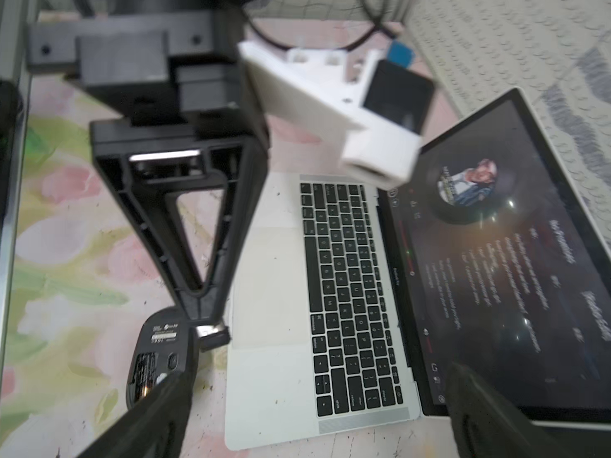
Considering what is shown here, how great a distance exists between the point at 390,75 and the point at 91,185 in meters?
0.39

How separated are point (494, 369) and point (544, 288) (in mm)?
86

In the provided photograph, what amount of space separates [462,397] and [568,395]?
232 mm

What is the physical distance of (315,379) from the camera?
307 mm

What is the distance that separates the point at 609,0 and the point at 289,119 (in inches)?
20.16

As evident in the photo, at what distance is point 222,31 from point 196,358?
0.28 metres

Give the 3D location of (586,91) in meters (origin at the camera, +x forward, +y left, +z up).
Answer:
(0.380, -0.406, 0.185)

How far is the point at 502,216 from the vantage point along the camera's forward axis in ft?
0.93

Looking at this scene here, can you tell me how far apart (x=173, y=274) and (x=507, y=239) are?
30.4cm

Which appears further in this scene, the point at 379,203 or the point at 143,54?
the point at 379,203

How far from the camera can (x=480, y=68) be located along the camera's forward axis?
0.52 metres

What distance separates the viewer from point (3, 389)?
0.881 feet

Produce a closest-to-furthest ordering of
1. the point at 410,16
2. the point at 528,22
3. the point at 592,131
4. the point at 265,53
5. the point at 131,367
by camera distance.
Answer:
the point at 265,53 → the point at 131,367 → the point at 592,131 → the point at 528,22 → the point at 410,16

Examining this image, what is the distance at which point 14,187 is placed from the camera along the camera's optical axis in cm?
34.2

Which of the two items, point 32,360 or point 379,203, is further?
point 379,203

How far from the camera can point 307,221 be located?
384mm

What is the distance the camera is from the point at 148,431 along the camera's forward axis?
75mm

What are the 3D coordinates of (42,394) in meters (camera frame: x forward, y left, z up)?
(0.272, 0.245, -0.144)

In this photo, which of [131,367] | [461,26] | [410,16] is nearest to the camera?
[131,367]

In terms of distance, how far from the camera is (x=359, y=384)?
313 millimetres

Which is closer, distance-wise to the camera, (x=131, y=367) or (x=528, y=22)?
(x=131, y=367)

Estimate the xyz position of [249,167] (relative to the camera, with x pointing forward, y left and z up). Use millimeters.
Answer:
(118, 23, 24)

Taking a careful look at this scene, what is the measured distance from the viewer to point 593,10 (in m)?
0.36
